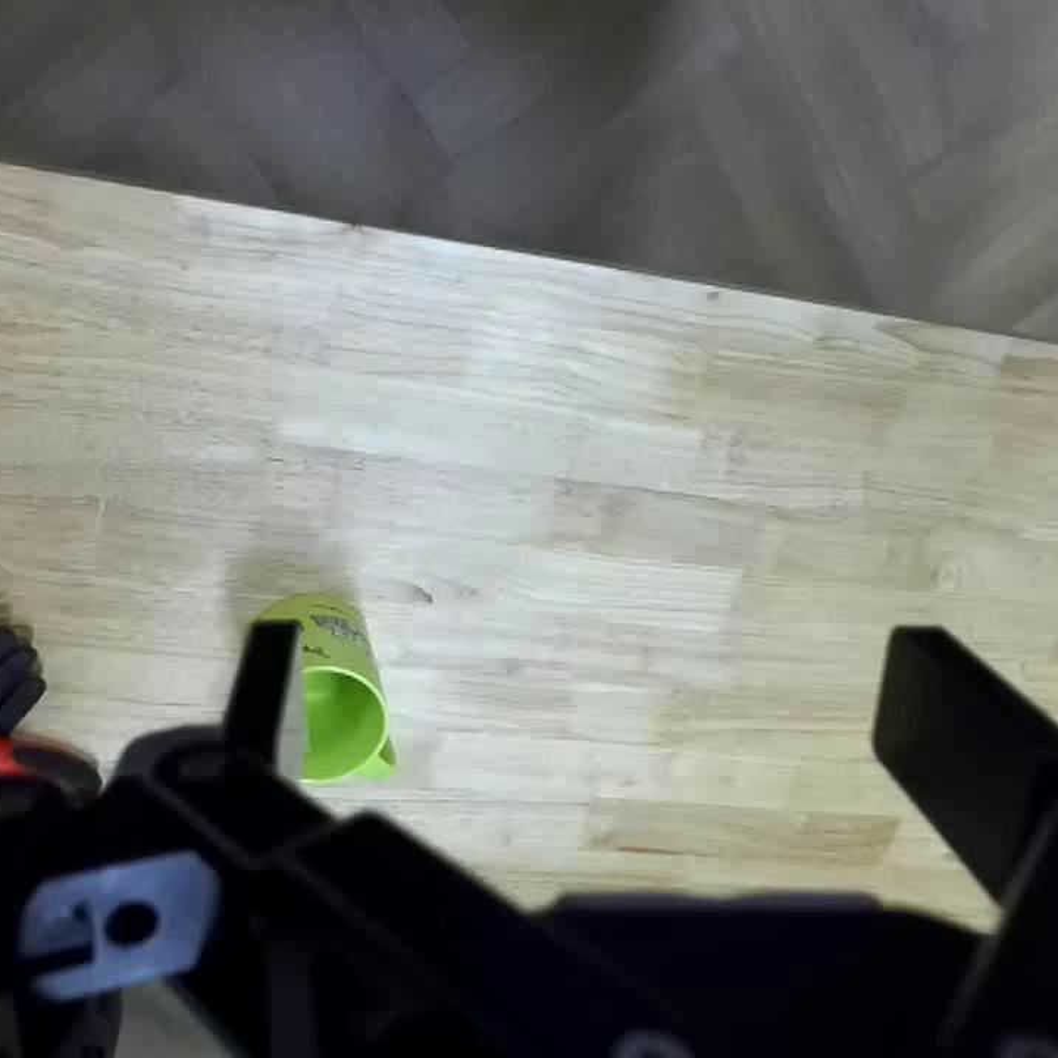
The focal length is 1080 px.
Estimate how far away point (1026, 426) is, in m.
0.749
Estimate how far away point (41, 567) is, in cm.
68.9
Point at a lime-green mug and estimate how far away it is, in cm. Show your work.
Location: (347, 714)
Edge pixels: (305, 595), (354, 776)
Size in the image = √((354 - 305)² + (776 - 595)²) = 188 px
Real size ≈ 12.1 cm
Distance from the camera = focal length · real size / size in the image = 1080 · 12.1 / 188 = 69.5 cm
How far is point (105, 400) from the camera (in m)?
0.650
